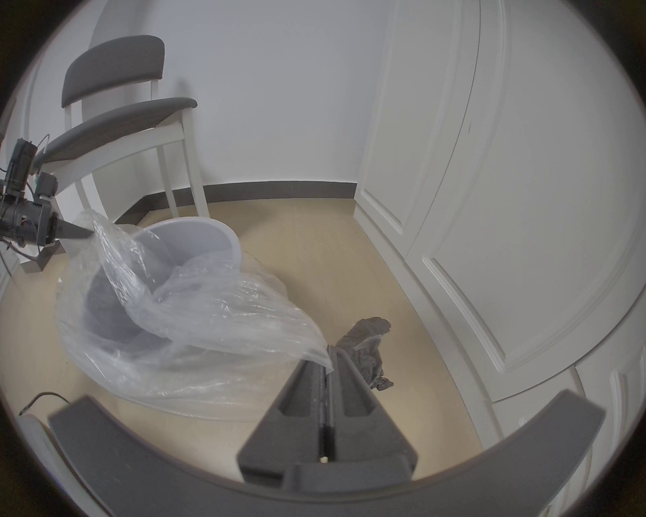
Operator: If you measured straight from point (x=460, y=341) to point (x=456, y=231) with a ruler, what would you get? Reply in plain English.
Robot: Point (x=456, y=231) lies at a distance from point (x=460, y=341) of about 21.8 centimetres.
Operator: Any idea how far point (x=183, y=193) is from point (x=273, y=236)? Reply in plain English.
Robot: The straight-line distance between point (x=183, y=193) and point (x=273, y=236) is 56.4 centimetres.
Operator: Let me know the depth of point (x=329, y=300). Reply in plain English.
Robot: Point (x=329, y=300) lies at roughly 43.5 centimetres from the camera.
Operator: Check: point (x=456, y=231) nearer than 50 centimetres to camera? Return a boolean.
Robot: True
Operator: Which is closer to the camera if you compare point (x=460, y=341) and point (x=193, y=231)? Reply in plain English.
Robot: Out of point (x=460, y=341) and point (x=193, y=231), closest to the camera is point (x=193, y=231).
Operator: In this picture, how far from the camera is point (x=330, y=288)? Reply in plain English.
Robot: Point (x=330, y=288) lies at roughly 46.5 centimetres from the camera.
